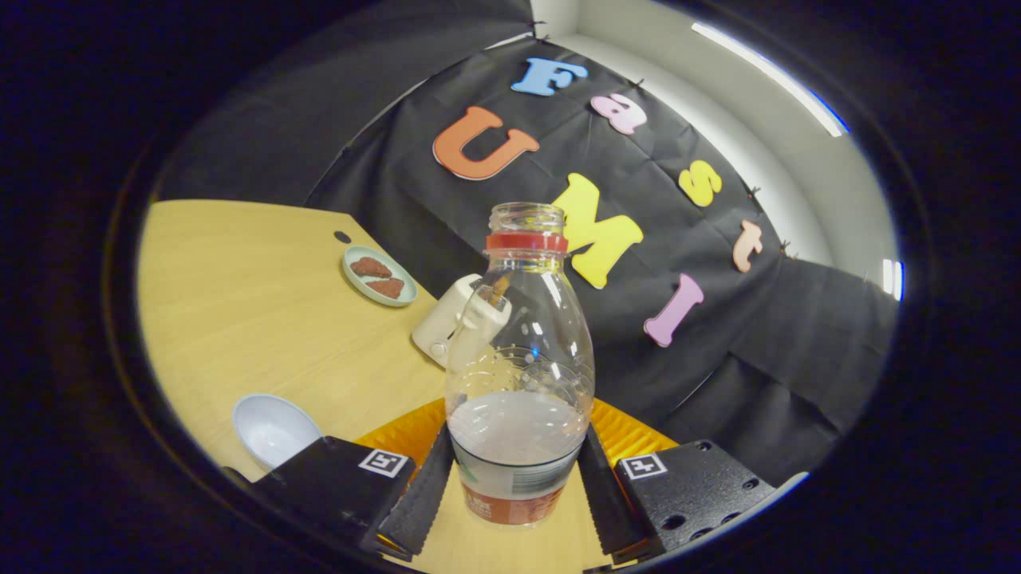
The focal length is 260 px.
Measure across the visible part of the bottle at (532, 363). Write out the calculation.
Actual size ≈ 5.5 cm
Edge pixels: (447, 363), (593, 363)
Apparent size = 593 - 447 = 146 px
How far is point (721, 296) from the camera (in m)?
0.858
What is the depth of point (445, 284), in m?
0.782
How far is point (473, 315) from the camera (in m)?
0.092
